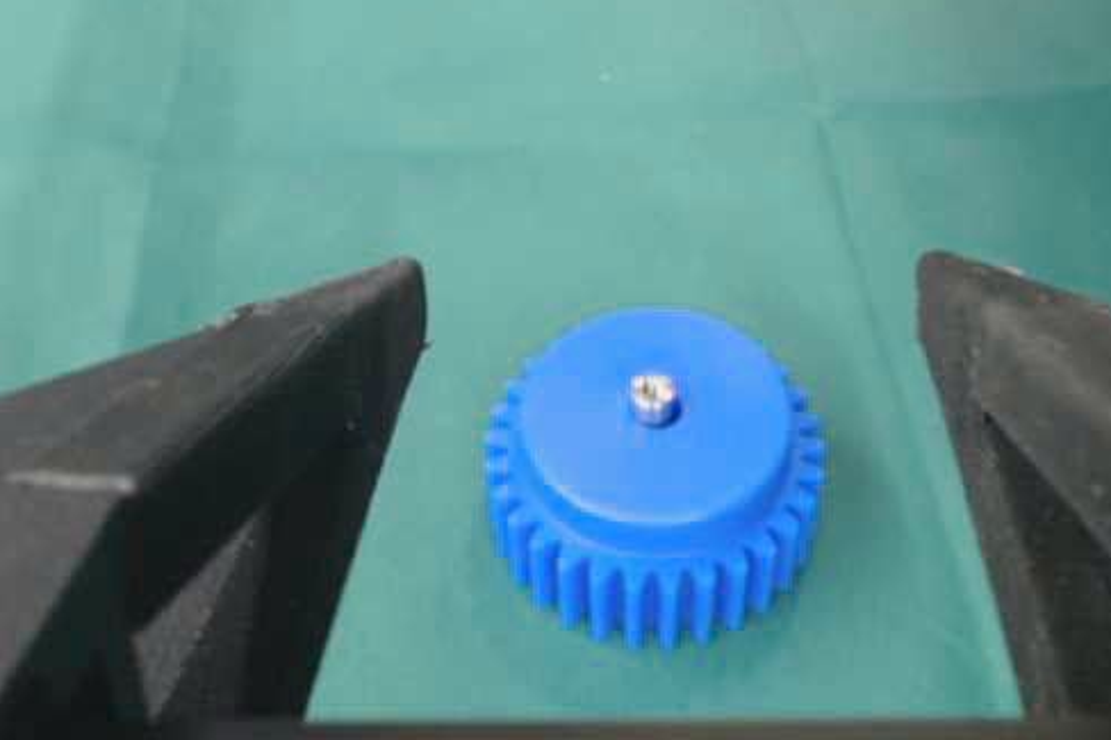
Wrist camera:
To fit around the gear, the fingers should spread 8.5 cm.
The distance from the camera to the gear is 36.6 cm.
